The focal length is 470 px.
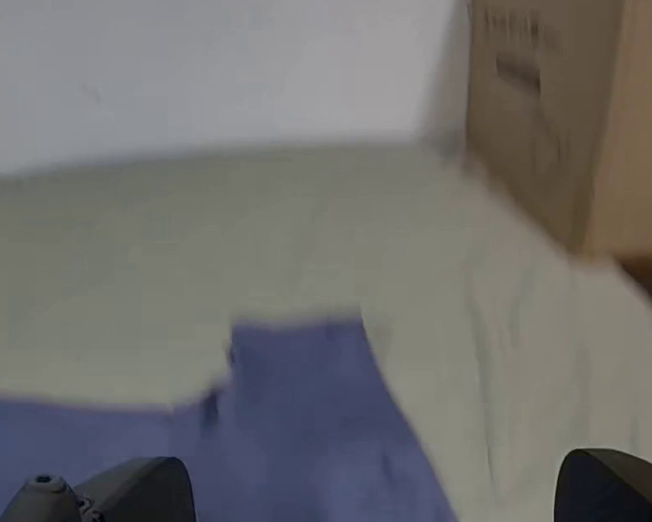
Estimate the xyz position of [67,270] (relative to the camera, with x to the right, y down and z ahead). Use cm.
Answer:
(-39.0, 1.7, 65.2)

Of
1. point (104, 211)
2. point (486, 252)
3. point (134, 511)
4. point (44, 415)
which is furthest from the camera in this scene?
point (104, 211)

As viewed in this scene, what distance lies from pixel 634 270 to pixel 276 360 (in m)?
0.513

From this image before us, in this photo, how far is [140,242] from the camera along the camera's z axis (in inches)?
28.24

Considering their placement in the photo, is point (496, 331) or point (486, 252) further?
point (486, 252)

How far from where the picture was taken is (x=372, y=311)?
546 mm

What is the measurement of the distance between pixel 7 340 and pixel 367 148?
2.667 ft

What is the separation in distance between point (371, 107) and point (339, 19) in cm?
22.7

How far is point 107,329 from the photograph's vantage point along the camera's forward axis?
537 mm

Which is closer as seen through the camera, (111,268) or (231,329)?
(231,329)

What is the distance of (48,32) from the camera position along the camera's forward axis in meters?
0.953

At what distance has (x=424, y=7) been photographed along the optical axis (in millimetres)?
971

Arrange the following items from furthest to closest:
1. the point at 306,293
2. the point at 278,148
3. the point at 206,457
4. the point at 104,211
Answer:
the point at 278,148 → the point at 104,211 → the point at 306,293 → the point at 206,457

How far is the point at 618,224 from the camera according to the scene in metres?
0.580

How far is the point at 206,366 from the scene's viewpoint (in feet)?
1.580

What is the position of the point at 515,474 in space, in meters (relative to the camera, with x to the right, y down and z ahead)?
(0.153, 0.181, 0.348)

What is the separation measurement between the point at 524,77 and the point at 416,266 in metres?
0.414

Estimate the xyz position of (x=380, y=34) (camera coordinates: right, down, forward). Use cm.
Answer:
(11.6, -52.2, 100.5)

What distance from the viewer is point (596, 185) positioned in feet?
1.817

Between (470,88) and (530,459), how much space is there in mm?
911

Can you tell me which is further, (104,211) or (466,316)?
(104,211)

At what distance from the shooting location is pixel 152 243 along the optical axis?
0.710 meters

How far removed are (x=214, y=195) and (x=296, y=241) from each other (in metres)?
0.249
